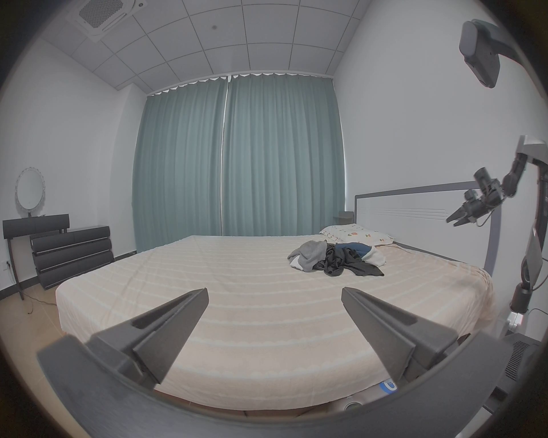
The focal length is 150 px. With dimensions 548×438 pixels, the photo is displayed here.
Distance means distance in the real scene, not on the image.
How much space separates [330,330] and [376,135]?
1.640 meters

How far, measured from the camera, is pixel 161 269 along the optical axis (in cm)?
62.6

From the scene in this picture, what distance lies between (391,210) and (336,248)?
0.699 m

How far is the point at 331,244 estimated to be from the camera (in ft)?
2.642

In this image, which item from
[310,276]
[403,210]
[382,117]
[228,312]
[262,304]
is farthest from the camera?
[382,117]

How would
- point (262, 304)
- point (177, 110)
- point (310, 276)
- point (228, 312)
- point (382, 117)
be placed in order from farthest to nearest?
point (177, 110)
point (382, 117)
point (310, 276)
point (262, 304)
point (228, 312)

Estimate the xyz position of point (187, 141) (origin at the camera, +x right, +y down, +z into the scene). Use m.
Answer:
(-1.228, -1.112, 1.783)

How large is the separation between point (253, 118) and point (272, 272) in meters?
2.000

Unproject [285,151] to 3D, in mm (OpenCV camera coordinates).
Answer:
(166, -887, 1840)

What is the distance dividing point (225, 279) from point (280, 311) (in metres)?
0.300

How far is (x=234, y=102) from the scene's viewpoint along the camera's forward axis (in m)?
1.767

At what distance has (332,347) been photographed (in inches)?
9.92

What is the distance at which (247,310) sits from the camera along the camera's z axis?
404 millimetres

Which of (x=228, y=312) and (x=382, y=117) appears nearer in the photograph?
(x=228, y=312)

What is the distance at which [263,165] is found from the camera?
1.844 metres

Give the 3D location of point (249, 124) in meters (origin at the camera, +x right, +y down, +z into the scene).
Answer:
(-0.326, -1.291, 1.797)

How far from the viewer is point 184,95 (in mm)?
1731

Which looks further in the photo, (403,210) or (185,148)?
(185,148)

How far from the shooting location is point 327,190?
191.1cm

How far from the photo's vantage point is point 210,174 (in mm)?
1831

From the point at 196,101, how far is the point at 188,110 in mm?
195

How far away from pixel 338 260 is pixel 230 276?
1.710ft

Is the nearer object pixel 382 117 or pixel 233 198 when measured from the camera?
pixel 382 117
